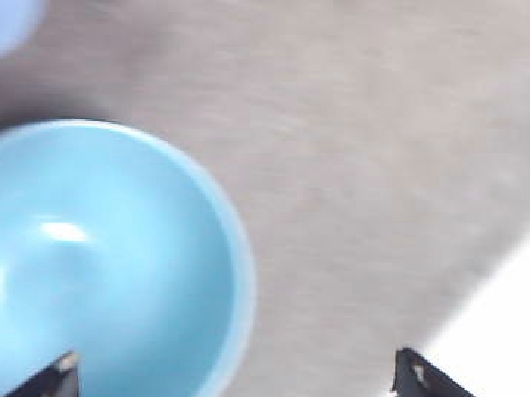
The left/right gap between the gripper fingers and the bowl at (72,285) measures 7cm left.
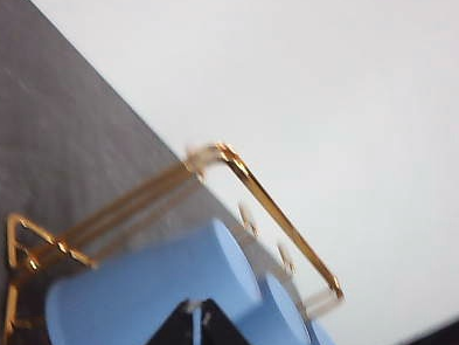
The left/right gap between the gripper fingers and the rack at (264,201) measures 5cm right.
